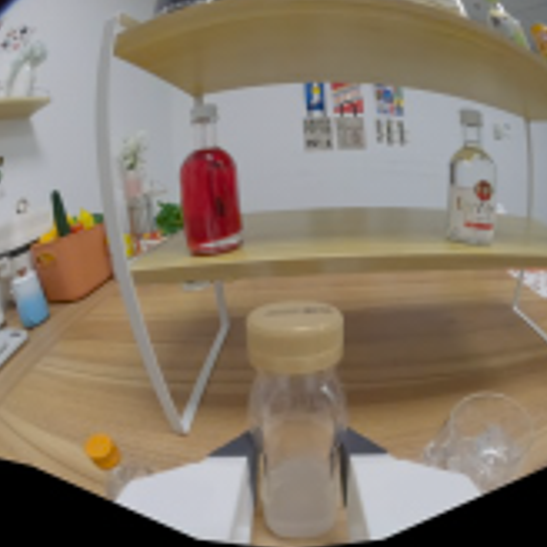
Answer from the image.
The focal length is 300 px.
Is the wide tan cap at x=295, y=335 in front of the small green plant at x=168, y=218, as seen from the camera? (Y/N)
Y
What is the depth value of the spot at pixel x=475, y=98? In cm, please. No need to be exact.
It's 25 centimetres away.
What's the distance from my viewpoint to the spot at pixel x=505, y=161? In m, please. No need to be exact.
Around 1.64 metres.
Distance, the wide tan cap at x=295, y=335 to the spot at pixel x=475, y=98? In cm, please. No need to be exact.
It comes to 39 centimetres.
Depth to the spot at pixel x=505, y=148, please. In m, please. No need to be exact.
It's about 1.61 metres away.
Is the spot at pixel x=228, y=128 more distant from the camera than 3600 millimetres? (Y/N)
N
